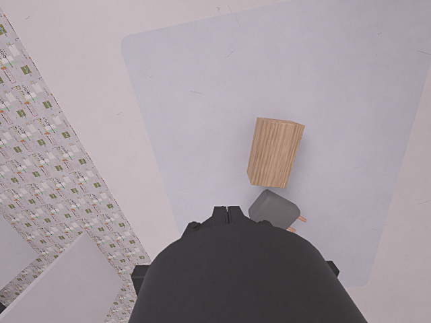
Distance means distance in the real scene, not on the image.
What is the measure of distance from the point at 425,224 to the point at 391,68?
20.7cm

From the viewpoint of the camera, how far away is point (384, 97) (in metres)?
0.151

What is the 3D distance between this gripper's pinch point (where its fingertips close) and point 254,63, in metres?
0.131

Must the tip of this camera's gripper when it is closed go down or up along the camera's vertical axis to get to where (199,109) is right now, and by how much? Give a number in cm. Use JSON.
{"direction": "up", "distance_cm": 9.1}

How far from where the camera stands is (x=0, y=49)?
922mm

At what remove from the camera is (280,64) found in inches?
5.65

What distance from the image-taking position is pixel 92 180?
1.228 metres

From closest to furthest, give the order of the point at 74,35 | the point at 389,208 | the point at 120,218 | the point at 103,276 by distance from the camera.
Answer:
the point at 74,35 → the point at 389,208 → the point at 120,218 → the point at 103,276

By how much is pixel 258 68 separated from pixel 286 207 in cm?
14.0

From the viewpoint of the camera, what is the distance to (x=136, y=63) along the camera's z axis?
146mm

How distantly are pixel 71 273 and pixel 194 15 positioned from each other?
5.934 ft

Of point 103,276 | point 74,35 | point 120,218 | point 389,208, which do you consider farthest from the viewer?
point 103,276

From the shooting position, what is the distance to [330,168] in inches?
7.06

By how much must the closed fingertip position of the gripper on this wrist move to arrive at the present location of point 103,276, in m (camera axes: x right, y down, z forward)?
(-1.015, 1.003, 1.350)

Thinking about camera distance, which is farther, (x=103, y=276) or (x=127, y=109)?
(x=103, y=276)

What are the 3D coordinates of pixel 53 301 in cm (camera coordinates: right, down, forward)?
(-108.2, 93.4, 108.9)

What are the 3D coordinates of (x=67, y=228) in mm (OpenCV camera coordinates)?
(-1287, 589, 1419)

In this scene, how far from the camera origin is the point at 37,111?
3.436 feet

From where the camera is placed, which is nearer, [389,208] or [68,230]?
[389,208]

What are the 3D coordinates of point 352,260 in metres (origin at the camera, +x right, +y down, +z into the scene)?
(0.194, 0.140, 0.231)

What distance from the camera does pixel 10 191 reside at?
1286 mm

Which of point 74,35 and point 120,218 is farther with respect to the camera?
point 120,218

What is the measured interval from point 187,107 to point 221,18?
0.250 feet

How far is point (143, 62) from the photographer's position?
14.6 centimetres

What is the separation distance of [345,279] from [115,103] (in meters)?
0.387

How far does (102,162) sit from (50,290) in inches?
62.24

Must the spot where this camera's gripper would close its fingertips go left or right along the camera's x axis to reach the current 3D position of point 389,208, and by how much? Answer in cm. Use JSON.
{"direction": "right", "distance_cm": 20.4}
